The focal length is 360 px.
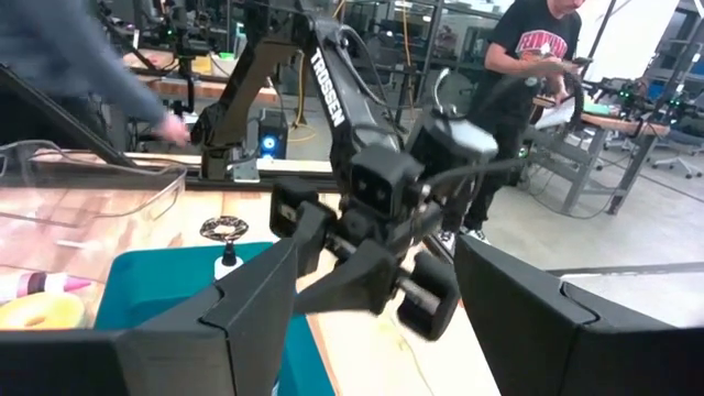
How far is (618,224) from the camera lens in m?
3.083

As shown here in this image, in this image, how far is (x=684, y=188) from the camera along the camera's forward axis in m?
4.256

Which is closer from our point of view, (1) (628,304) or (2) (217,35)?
(2) (217,35)

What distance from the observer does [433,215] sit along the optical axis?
0.330 m

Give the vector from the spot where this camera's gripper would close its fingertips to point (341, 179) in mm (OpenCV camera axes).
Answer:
(-20, -34, 270)

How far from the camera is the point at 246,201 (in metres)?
0.689

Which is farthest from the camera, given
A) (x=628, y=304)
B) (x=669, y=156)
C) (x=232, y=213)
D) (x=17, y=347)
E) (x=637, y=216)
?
(x=669, y=156)

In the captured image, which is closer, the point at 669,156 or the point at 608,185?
the point at 608,185

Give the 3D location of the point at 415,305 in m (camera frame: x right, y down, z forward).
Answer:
(0.049, 0.084, 0.271)

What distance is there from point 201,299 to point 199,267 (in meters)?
0.403

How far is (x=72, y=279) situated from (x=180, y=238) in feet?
0.515

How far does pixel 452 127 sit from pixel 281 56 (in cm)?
30.2

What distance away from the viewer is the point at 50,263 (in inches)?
17.89

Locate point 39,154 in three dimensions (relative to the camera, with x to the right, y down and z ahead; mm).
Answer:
(-609, -79, 691)

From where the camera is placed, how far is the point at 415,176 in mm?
267

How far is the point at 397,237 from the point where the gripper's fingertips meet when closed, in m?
0.181

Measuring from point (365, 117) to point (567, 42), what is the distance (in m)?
1.879

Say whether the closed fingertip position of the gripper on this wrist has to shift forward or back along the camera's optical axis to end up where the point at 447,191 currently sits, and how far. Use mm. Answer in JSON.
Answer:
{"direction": "forward", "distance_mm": 204}

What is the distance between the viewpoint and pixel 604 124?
9.507ft

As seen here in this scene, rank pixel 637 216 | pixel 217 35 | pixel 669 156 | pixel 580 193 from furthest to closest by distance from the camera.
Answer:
pixel 669 156, pixel 637 216, pixel 580 193, pixel 217 35

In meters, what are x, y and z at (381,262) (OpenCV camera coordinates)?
(0.022, 0.048, 0.254)

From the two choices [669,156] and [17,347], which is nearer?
[17,347]

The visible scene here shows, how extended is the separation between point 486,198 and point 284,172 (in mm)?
1777

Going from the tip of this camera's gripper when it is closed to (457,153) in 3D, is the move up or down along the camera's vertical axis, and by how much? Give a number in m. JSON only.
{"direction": "up", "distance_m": 0.053}

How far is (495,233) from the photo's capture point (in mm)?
2609

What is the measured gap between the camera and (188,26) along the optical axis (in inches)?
63.81

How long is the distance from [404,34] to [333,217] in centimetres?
487.4
